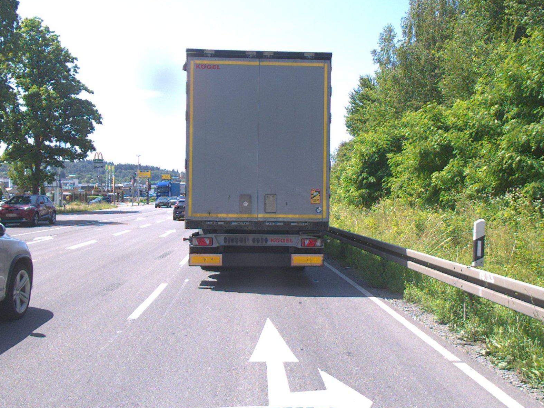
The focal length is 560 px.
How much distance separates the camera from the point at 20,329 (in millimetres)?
6529

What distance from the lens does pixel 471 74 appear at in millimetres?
22990

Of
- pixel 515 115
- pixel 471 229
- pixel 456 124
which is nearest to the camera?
pixel 471 229

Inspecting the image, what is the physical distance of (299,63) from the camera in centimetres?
967

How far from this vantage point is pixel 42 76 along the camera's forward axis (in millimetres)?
53202

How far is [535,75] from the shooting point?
14.4 meters

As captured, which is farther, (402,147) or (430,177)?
(402,147)

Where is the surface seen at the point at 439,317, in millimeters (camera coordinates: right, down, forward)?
(2218, 1430, 7419)

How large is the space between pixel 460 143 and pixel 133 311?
48.1 ft

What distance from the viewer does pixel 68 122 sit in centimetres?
5308

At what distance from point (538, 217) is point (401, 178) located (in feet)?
34.0

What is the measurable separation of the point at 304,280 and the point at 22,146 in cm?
4973

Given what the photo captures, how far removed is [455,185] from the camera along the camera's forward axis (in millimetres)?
20121

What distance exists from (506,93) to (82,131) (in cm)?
4572

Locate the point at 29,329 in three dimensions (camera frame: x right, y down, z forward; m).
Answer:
(-2.84, 1.40, 6.50)

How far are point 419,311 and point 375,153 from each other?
2136 cm

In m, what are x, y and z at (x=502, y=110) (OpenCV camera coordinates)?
(6.54, -2.53, 15.88)

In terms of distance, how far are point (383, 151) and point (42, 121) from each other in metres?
35.3

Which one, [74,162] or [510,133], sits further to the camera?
[74,162]

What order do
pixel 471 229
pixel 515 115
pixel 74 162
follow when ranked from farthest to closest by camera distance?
1. pixel 74 162
2. pixel 515 115
3. pixel 471 229

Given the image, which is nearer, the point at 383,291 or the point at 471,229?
the point at 383,291

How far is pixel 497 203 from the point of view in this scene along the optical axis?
15936mm

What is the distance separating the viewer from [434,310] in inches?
319
